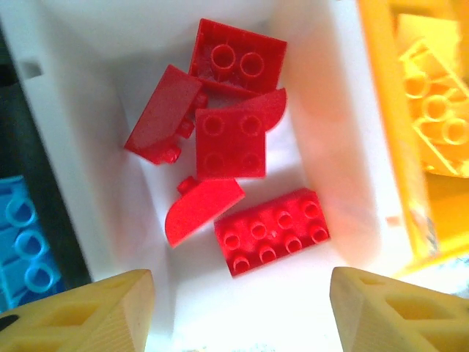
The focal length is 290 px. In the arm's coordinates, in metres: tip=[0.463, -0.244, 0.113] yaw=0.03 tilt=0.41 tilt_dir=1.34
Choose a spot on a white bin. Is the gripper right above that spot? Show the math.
White bin: at (315, 147)
Where the gripper would land: (227, 231)
Gap right in the picture ≈ 0.049 m
Gap up in the picture ≈ 0.046 m
Picture right, in the arm's axes = (cos(yaw), sin(yaw)) = (cos(0.03), sin(0.03)) = (1.000, 0.030)
Picture up, in the arm's axes = (-sin(yaw), cos(yaw)) = (-0.030, 1.000)
Move = gap right * picture right + gap up * picture up = 0.049 * (1.000, 0.030) + 0.046 * (-0.030, 1.000) = (0.048, 0.047) m
Target = tip + move = (0.463, -0.244) + (0.048, 0.047) = (0.511, -0.197) m
Distance to move = sqrt(0.048^2 + 0.047^2) = 0.067 m
Lined up (within 0.02 m)? 0.067 >= 0.02, so no
